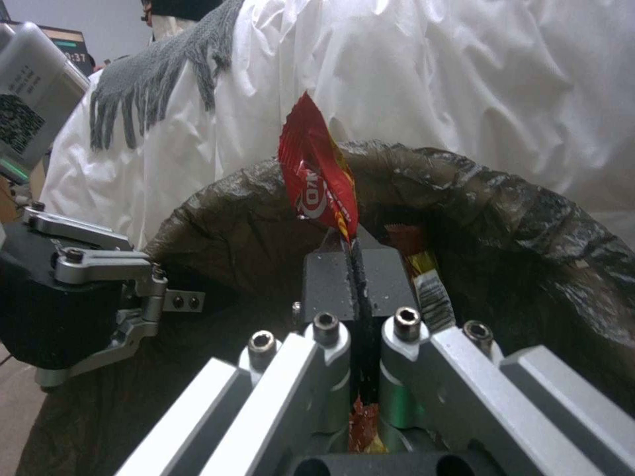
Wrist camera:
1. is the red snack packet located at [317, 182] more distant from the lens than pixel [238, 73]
No
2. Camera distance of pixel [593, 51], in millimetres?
276
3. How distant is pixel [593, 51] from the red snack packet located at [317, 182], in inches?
11.7
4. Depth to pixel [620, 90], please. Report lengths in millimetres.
267
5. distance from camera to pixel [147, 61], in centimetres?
58.6
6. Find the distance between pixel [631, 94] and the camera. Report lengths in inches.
10.4
